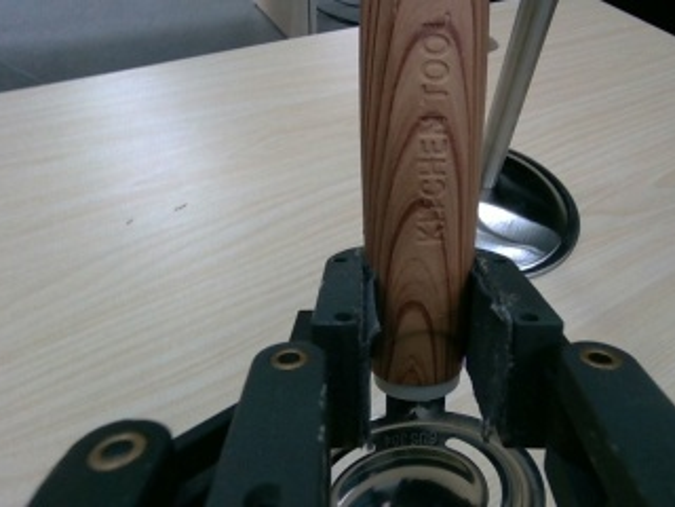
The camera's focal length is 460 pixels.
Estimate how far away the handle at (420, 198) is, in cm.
9.3
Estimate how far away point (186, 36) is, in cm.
187.8
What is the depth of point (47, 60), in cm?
166.6
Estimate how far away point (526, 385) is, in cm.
7.9
